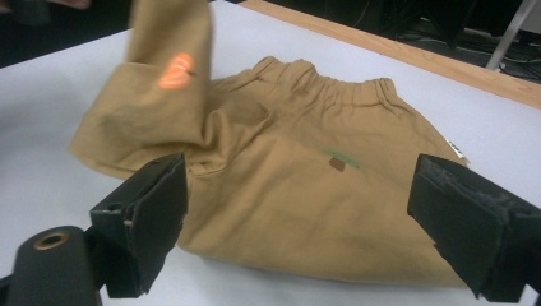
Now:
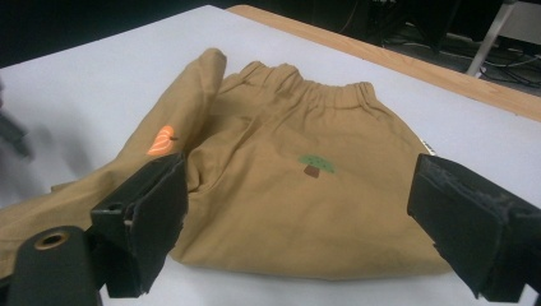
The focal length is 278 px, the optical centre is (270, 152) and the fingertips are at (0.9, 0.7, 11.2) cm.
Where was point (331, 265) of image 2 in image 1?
[351, 268]
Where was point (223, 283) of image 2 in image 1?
[234, 280]
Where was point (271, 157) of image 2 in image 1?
[286, 155]
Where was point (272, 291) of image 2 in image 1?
[285, 292]
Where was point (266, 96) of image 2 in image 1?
[281, 93]
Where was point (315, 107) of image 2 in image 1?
[333, 105]
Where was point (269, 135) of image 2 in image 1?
[285, 134]
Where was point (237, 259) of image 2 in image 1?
[249, 252]
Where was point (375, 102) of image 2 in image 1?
[396, 99]
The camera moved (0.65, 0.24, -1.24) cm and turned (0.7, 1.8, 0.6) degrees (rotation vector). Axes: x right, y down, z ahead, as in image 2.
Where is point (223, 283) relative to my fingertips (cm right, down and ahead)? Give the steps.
In image 1: (234, 280)
Lens distortion: small
Corrected for the turn = (234, 280) rotated by (-0.7, -1.8, -0.6) degrees = (226, 285)
Shift in x = 226 - 223 = 3 px, too small to triangulate
Estimated depth ~ 19.3 cm
Right of the camera = (x - centre x) * depth / focal length = (223 - 270) * 19.3 / 278 = -3.3 cm
Down from the camera = (y - centre y) * depth / focal length = (283 - 152) * 19.3 / 278 = 9.1 cm
From the fingertips = (right, down, depth) - fingertips = (-3.3, 9.1, 19.3) - (0.9, 0.7, 11.2) = (-4.2, 8.4, 8.1) cm
Would the fingertips close on that exact spot? no
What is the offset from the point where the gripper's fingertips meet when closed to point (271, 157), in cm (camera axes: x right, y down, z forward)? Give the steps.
In image 1: (286, 155)
Lens distortion: small
Corrected for the turn = (286, 155) rotated by (-0.7, -1.8, -0.6) degrees = (277, 158)
Shift in x = 277 - 271 = 6 px, too small to triangulate
Estimated depth ~ 24.7 cm
Right of the camera = (x - centre x) * depth / focal length = (271 - 270) * 24.7 / 278 = 0.1 cm
Down from the camera = (y - centre y) * depth / focal length = (157 - 152) * 24.7 / 278 = 0.4 cm
From the fingertips = (right, down, depth) - fingertips = (0.1, 0.4, 24.7) - (0.9, 0.7, 11.2) = (-0.8, -0.3, 13.5) cm
Would the fingertips close on that exact spot? no
